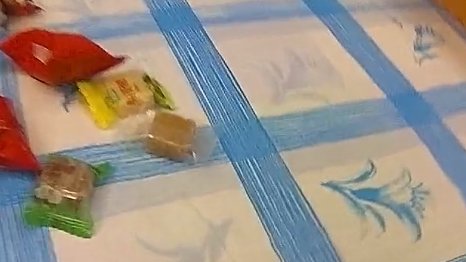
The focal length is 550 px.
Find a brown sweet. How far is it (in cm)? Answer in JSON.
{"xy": [171, 138], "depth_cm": 26.3}
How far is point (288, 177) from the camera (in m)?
0.267
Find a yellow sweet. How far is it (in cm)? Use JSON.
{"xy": [123, 94], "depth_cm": 27.8}
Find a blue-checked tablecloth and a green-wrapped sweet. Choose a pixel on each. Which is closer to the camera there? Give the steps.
Blue-checked tablecloth: at (268, 61), depth ≈ 32.6 cm
Green-wrapped sweet: at (64, 190), depth ≈ 23.1 cm
Compare the depths: 23.1 < 32.6
Answer: green-wrapped sweet
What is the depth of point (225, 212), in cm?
24.9
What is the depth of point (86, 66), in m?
0.283
